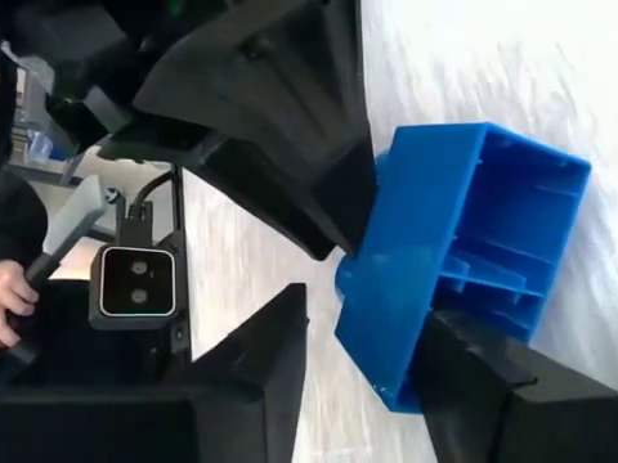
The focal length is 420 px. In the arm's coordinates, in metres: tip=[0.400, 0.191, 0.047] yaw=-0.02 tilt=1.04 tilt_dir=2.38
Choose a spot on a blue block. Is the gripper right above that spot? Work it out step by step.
Blue block: pixel (482, 190)
Where the gripper would land: (365, 303)
Offset right in the image ≈ 0.025 m
Offset up in the image ≈ 0.030 m
Image right, in the arm's axes = (cos(yaw), sin(yaw)) = (cos(-0.02), sin(-0.02)) = (1.000, -0.020)
Image up, in the arm's axes = (-sin(yaw), cos(yaw)) = (0.020, 1.000)
Move = offset right × image right + offset up × image up = 0.025 × (1.000, -0.020) + 0.030 × (0.020, 1.000) = (0.026, 0.029) m
Goal = tip + move = (0.400, 0.191) + (0.026, 0.029) = (0.426, 0.220) m
Length of the move = √(0.026² + 0.029²) = 0.039 m
Lined up (within 0.02 m)? 0.039 ≥ 0.02, so no
